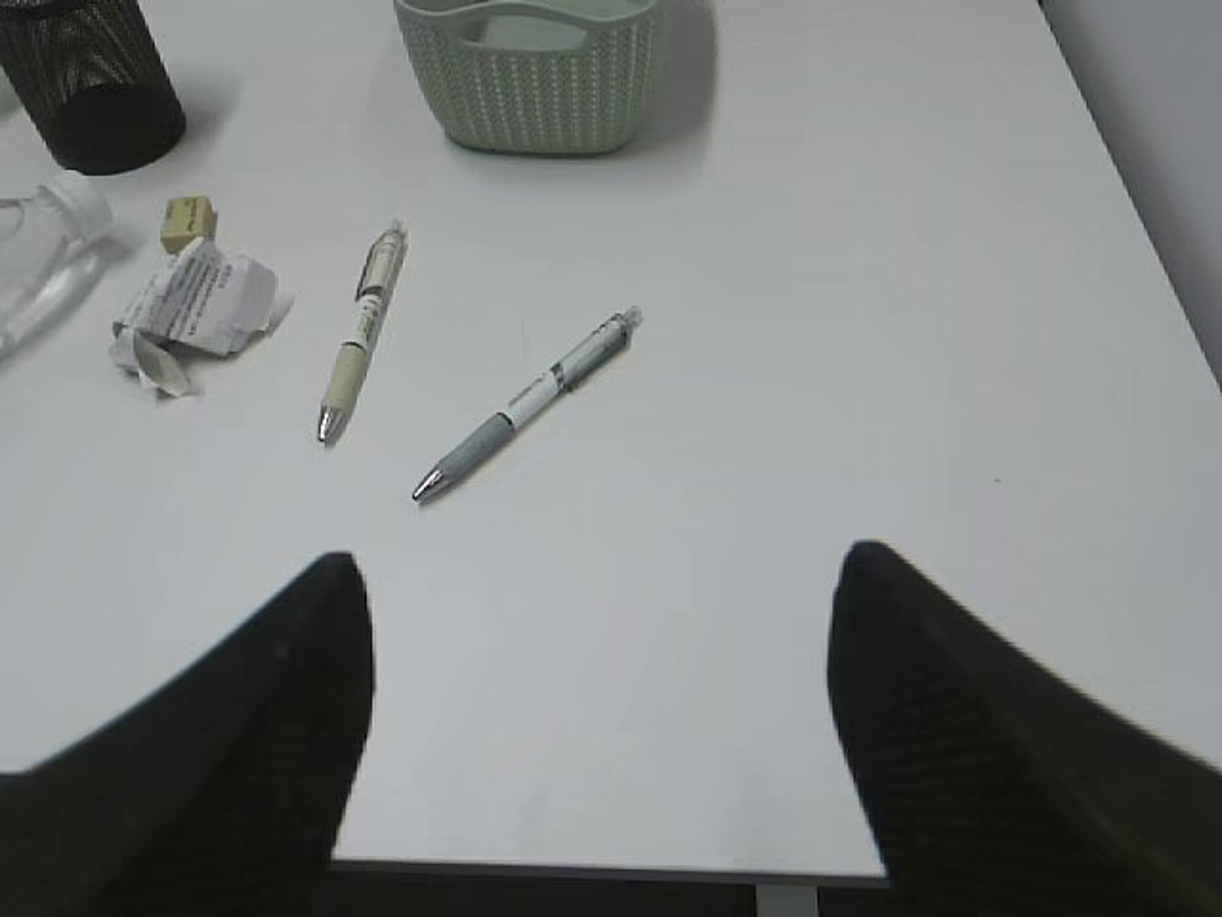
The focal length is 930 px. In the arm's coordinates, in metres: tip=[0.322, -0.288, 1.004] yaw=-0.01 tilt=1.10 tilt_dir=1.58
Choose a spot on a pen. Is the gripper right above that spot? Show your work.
Pen: pixel (613, 335)
Where the gripper would land: below the image
Offset right in the image ≈ 0.001 m
Offset up in the image ≈ 0.250 m
Image right, in the arm's axes = (cos(yaw), sin(yaw)) = (cos(-0.01), sin(-0.01)) = (1.000, -0.010)
Image up, in the arm's axes = (-sin(yaw), cos(yaw)) = (0.010, 1.000)
Move = offset right · image right + offset up · image up = 0.001 · (1.000, -0.010) + 0.250 · (0.010, 1.000) = (0.004, 0.250) m
Target = tip + move = (0.322, -0.288) + (0.004, 0.250) = (0.326, -0.038) m
Distance to move = √(0.004² + 0.250²) = 0.250 m
Lined up (within 0.02 m)? 0.250 ≥ 0.02, so no
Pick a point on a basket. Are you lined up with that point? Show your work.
Basket: pixel (554, 77)
Where the gripper would land: below the image
Offset right in the image ≈ -0.025 m
Offset up in the image ≈ 0.384 m
Image right, in the arm's axes = (cos(yaw), sin(yaw)) = (cos(-0.01), sin(-0.01)) = (1.000, -0.010)
Image up, in the arm's axes = (-sin(yaw), cos(yaw)) = (0.010, 1.000)
Move = offset right · image right + offset up · image up = -0.025 · (1.000, -0.010) + 0.384 · (0.010, 1.000) = (-0.021, 0.384) m
Target = tip + move = (0.322, -0.288) + (-0.021, 0.384) = (0.301, 0.096) m
Distance to move = √((-0.021)² + 0.384²) = 0.385 m
Lined up (within 0.02 m)? 0.385 ≥ 0.02, so no
